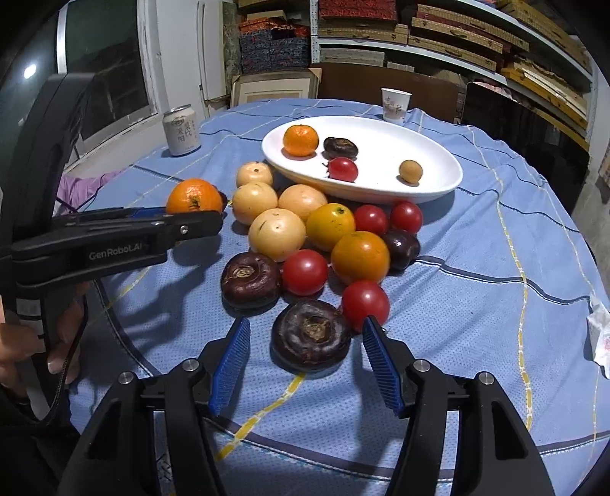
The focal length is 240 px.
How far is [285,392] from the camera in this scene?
11.2cm

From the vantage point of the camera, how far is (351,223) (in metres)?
0.166

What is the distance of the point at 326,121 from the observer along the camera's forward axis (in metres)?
0.340

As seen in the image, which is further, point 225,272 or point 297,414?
point 225,272

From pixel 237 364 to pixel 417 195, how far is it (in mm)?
186

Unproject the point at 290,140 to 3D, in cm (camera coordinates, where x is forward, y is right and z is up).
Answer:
(26.7, -2.0, 15.0)

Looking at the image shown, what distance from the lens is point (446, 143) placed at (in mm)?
396

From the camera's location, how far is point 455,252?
18.1cm

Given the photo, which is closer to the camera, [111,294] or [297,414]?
[297,414]

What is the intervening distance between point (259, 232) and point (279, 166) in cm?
8.6

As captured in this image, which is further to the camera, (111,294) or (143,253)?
(111,294)

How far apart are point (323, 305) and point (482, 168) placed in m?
0.421

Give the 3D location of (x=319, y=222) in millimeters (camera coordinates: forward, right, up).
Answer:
(166, 9, 27)

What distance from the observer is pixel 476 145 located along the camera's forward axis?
1.363 feet

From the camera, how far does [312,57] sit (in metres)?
1.069

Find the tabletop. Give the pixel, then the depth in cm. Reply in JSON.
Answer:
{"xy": [475, 248], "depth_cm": 18.5}

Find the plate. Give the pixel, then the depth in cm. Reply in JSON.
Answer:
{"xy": [439, 191], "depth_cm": 18.5}

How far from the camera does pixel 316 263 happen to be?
5.77 inches

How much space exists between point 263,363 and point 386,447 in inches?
3.26
